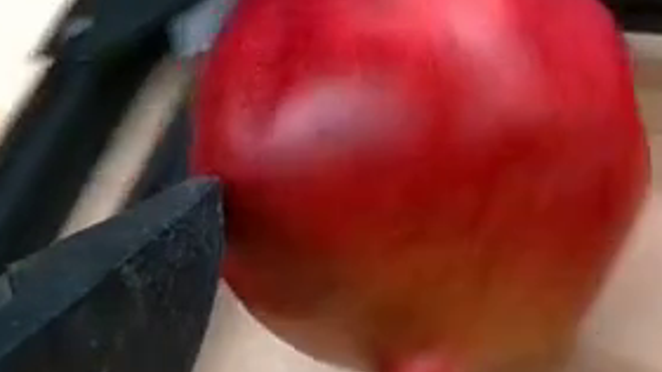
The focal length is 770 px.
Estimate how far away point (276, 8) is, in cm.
11.4
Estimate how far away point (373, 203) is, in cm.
9.9
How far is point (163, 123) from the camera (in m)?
0.206
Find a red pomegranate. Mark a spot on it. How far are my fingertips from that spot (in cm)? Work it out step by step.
Where the fingertips would meet: pixel (502, 219), depth ≈ 11.0 cm
Red pomegranate: pixel (418, 140), depth ≈ 9.8 cm
Ahead = object depth − fingertip depth = 9.8 − 11.0 = -1.2 cm
Right of the fingertips ≈ -1.2 cm
Down from the fingertips ≈ -1.2 cm
Total distance = √(ahead² + right² + down²) = √((-1.2)² + (-1.2)² + (-1.2)²) = 2.1 cm
